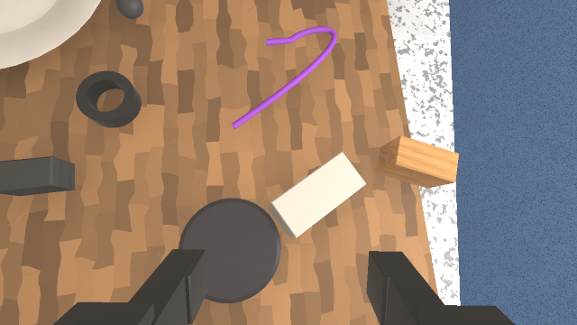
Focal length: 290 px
- the can near <234, 247> z distance from camera (centimetres): 24.0
- the box near <315, 195> z distance from camera (centimetres): 24.3
- the surface at <455, 58> z distance from camera (centimetres): 88.8
- the block near <417, 162> z distance from camera (centimetres): 27.0
- the surface at <175, 27> z distance from camera (centimetres): 31.3
- the ball near <130, 8> z distance from camera (centimetres): 28.9
- lens-to-surface at <352, 91> distance (centimetres): 32.6
- d(the surface at <209, 186>, the surface at <4, 199>) (centimetres): 17.6
